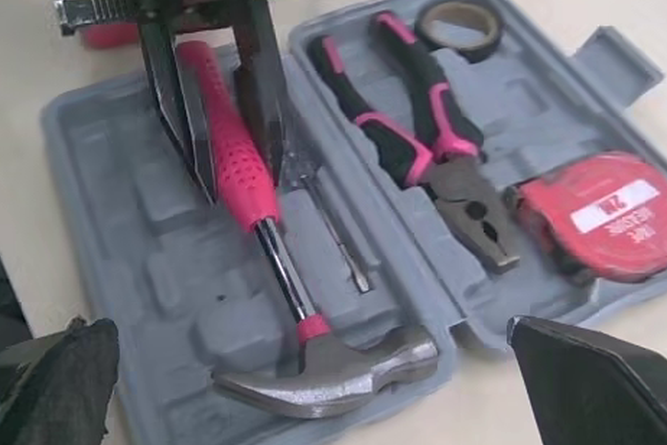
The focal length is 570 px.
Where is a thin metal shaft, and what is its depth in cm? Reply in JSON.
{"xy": [299, 301], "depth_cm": 21.8}
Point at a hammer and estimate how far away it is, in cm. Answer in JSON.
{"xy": [338, 380], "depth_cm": 19.7}
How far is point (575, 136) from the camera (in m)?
0.258
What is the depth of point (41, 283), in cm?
24.0
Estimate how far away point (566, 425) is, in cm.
8.3
